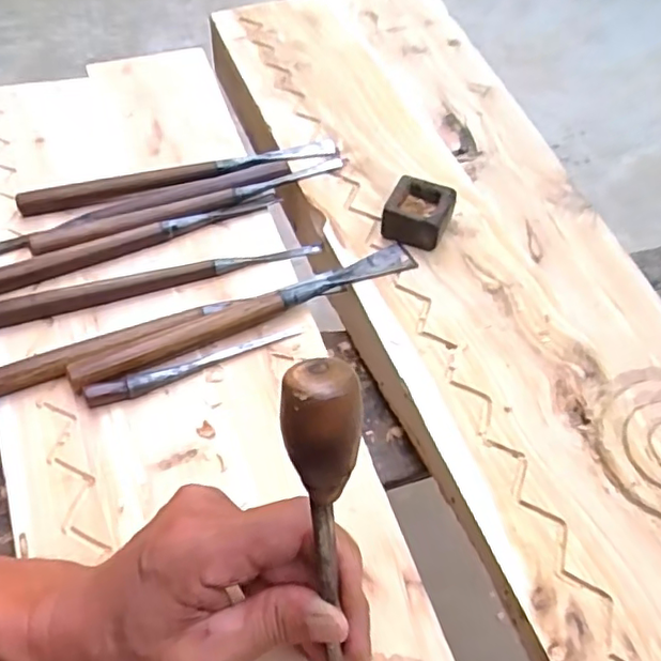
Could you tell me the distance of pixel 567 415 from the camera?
40.1 cm

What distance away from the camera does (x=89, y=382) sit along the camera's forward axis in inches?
15.69

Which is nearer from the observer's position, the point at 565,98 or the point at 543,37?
the point at 565,98

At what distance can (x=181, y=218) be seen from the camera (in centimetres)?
50.0

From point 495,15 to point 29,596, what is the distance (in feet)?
7.201

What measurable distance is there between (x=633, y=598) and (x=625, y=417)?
0.368 feet

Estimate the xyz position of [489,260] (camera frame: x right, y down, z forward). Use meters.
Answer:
(0.121, -0.053, 0.482)

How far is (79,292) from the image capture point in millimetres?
446

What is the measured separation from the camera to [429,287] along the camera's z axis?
1.526 ft

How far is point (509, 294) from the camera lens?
46.1 cm

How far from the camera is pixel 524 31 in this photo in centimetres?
199.6

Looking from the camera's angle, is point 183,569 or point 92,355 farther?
point 92,355

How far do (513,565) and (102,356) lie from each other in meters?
0.278

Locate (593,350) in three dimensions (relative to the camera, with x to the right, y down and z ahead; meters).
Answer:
(0.179, 0.014, 0.431)

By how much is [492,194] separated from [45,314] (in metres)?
0.361

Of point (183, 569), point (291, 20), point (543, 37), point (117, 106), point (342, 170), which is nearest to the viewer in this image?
point (183, 569)

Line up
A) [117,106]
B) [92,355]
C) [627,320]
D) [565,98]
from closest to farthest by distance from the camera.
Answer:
[92,355], [627,320], [117,106], [565,98]

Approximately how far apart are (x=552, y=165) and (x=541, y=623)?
14.97 inches

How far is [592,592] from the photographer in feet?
1.099

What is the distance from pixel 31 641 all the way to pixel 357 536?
170 millimetres

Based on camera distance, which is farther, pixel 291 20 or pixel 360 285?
pixel 291 20

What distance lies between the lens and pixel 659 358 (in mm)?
427

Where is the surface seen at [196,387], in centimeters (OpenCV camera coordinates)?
(-8.8, 3.8, 41.5)
